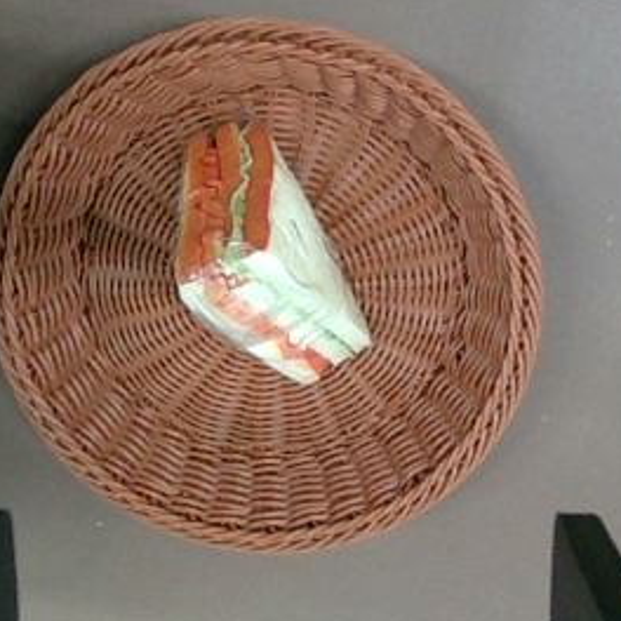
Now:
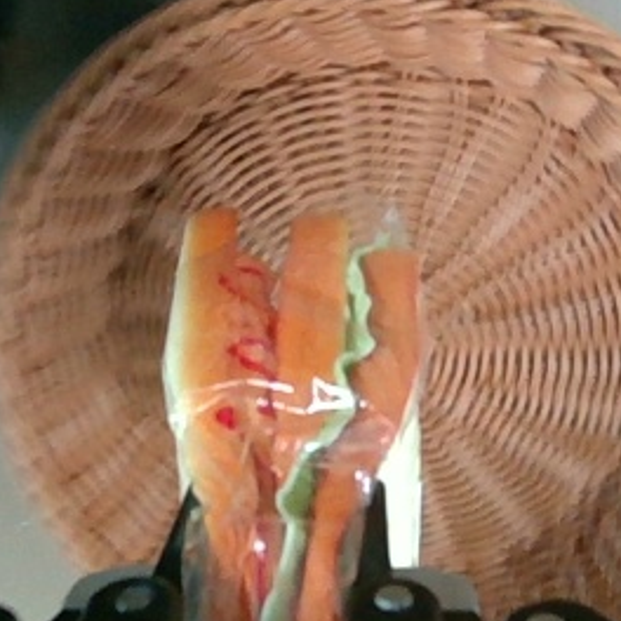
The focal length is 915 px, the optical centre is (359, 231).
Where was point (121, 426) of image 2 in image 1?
[129, 414]
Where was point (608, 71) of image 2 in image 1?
[308, 45]
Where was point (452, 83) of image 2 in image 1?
[238, 95]
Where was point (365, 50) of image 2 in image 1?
[175, 97]
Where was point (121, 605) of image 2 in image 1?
on the gripper
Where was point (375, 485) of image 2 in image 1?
moved
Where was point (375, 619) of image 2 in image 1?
on the gripper
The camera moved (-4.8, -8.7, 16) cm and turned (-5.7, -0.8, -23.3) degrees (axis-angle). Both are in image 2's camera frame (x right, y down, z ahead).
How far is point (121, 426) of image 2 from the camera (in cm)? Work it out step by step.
In image 1: (129, 414)
Lens distortion: small
With the camera's turn undone = (129, 414) rotated by (5.7, 0.8, 23.3) degrees = (110, 222)
Shift in y = 222 − 426 = -204 px
Pixels from centre = 222 − 231 = -9 px
Depth = (focal length × move down − pixels from centre × move ahead) ÷ shift = (915 × (-8.7) − (-9) × 16) ÷ (-204) = (-7960.5 − (-144)) ÷ (-204) = -7816.5 ÷ (-204) = 38.3 cm
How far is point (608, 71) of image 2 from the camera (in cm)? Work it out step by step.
In image 1: (308, 45)
Lens distortion: small
With the camera's turn undone = (308, 45) rotated by (5.7, 0.8, 23.3) degrees = (418, -52)
Shift in x = 418 − 608 = -190 px
Pixels from centre = 418 − 359 = 59 px
Depth = (focal length × move right − pixels from centre × move ahead) ÷ shift = (915 × (-4.8) − 59 × 16) ÷ (-190) = (-4392 − 944) ÷ (-190) = -5336 ÷ (-190) = 28.1 cm
